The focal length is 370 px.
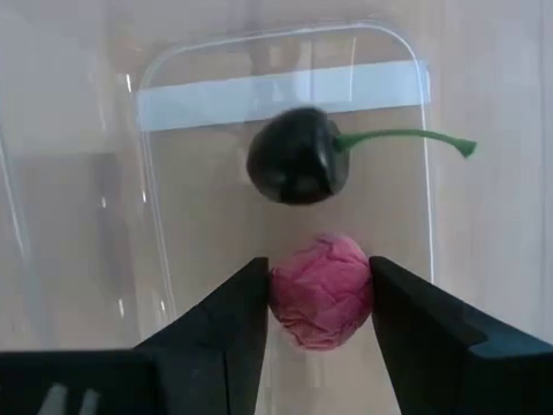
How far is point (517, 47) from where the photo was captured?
91mm

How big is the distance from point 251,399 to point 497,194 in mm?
82

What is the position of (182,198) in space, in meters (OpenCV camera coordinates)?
(-0.027, -0.002, 0.106)

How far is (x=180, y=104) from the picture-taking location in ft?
0.33

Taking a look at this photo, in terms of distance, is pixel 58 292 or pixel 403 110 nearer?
pixel 403 110

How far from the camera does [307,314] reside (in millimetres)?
90

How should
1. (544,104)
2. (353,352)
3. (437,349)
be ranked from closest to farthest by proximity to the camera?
(437,349)
(544,104)
(353,352)

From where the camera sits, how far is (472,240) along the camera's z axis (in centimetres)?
10.3

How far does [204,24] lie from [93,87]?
35 mm

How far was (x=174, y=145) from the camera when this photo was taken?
10.3 centimetres

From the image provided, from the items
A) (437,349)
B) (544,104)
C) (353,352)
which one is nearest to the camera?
(437,349)

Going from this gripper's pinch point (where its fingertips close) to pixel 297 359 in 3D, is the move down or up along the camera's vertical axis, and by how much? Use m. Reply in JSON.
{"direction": "down", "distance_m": 0.028}

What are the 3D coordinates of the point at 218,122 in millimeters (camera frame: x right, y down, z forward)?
(-16, -23, 101)

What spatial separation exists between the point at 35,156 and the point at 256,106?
65 mm

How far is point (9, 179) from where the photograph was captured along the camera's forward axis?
11.0 centimetres

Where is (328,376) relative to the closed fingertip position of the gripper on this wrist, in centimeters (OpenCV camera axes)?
(0.4, 3.3, 0.7)

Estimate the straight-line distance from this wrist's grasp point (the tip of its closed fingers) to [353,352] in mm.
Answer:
27

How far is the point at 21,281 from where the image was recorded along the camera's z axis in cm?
11.7

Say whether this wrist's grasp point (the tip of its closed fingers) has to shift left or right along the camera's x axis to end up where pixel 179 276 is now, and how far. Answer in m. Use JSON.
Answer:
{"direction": "left", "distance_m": 0.042}

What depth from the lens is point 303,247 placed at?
0.11 meters

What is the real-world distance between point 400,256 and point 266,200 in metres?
0.04

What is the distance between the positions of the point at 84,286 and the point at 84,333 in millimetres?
16

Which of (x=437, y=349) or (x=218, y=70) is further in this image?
(x=218, y=70)

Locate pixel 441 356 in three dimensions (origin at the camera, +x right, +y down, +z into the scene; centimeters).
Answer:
(2.9, 2.6, 6.4)

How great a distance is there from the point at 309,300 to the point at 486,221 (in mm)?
55

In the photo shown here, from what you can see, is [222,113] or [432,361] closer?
[432,361]

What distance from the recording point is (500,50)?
0.300 feet
